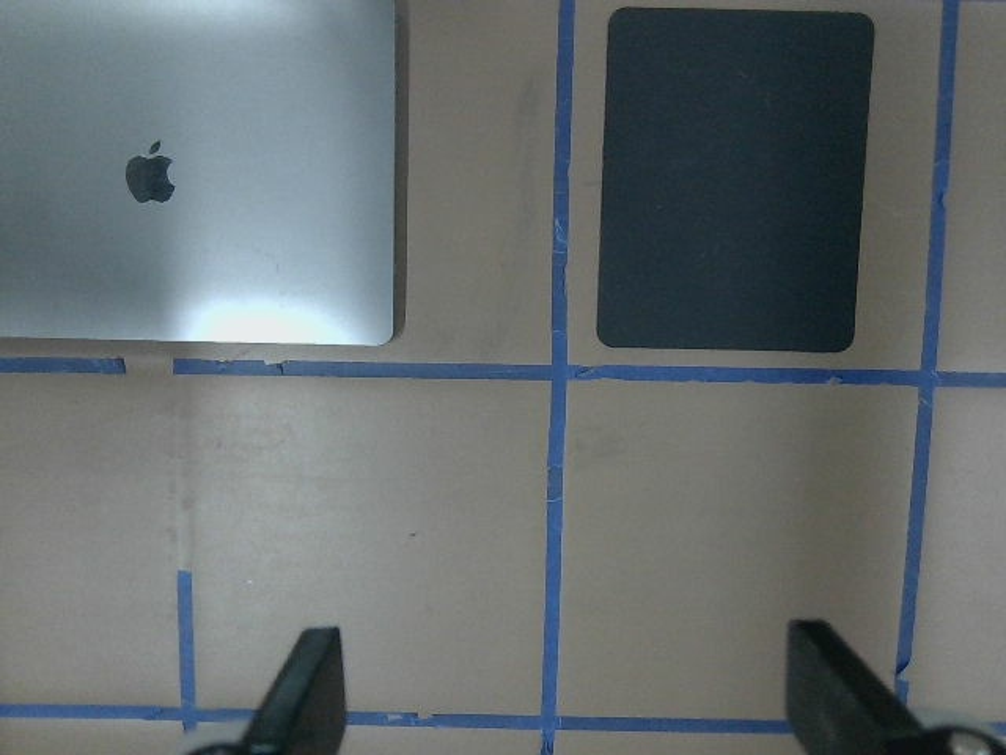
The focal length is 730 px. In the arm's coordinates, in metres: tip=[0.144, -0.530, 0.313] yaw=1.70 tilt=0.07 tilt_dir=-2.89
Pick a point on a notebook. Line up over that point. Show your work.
Notebook: at (198, 172)
Going straight down, the gripper lands at: (531, 447)
Offset right in the picture ≈ -0.202 m
Offset up in the picture ≈ 0.179 m
Picture right, in the arm's axes = (cos(yaw), sin(yaw)) = (cos(1.70), sin(1.70)) = (-0.129, 0.992)
Picture up, in the arm's axes = (-sin(yaw), cos(yaw)) = (-0.992, -0.129)
Move = offset right × picture right + offset up × picture up = -0.202 × (-0.129, 0.992) + 0.179 × (-0.992, -0.129) = (-0.152, -0.223) m
New position = tip + move = (0.144, -0.530) + (-0.152, -0.223) = (-0.008, -0.753) m
Distance to move = √((-0.152)² + (-0.223)²) = 0.270 m
Lined up before moving (within 0.02 m)? 0.270 ≥ 0.02, so no
